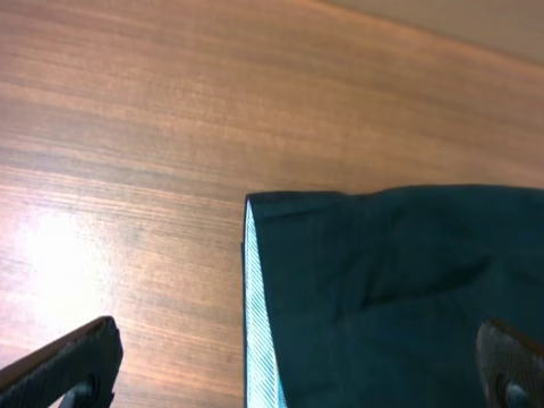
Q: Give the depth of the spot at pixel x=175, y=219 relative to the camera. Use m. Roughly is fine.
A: Its depth is about 0.29 meters.
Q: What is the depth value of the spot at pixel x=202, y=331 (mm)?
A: About 260 millimeters from the camera.
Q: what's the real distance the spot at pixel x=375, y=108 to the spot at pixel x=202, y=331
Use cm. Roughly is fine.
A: About 25 centimeters.
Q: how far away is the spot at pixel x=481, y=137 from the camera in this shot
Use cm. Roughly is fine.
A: Maybe 34 centimeters.
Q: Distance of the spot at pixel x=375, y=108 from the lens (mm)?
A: That's 342 millimeters.
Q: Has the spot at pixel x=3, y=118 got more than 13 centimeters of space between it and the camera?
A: yes
